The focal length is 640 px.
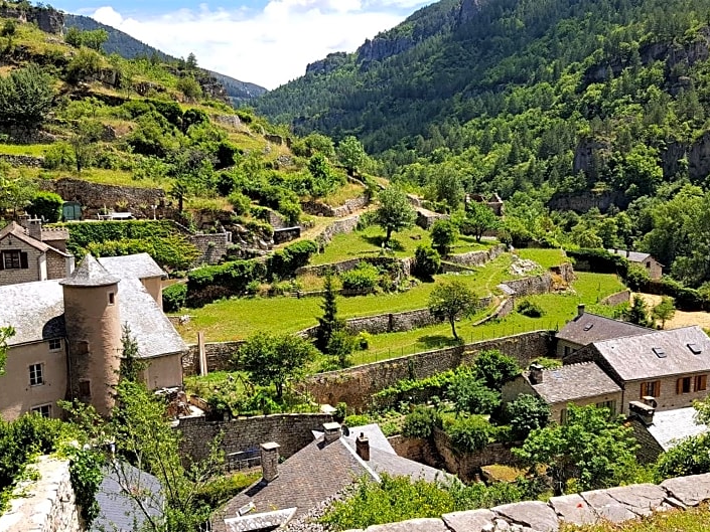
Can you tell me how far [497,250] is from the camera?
188ft

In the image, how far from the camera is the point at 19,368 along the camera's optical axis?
22424 mm

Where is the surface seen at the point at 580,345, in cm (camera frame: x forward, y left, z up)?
(3720, -1290, -456)

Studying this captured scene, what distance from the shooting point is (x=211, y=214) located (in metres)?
44.7

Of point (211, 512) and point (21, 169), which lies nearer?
point (211, 512)

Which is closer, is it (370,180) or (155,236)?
(155,236)

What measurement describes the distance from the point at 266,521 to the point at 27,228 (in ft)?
80.4

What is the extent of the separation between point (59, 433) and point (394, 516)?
24.9 feet

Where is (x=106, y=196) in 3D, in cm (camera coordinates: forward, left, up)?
(4402, 1725, 482)

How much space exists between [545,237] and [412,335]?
117 ft

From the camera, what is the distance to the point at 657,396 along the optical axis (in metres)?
31.5

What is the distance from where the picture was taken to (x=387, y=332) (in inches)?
1502

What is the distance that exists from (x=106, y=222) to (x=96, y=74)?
110 ft

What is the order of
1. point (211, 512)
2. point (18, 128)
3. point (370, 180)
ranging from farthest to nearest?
point (370, 180), point (18, 128), point (211, 512)

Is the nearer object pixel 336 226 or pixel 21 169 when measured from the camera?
pixel 21 169

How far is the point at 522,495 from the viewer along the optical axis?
21588 millimetres

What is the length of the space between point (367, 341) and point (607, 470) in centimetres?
1643

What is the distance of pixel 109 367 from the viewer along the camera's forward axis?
920 inches

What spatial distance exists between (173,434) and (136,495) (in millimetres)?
2671

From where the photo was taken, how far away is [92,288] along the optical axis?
75.4 ft

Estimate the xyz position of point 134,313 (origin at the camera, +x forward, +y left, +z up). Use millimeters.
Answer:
(25551, 8868, -1902)

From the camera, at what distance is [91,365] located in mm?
23213

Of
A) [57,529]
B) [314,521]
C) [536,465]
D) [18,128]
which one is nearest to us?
[57,529]
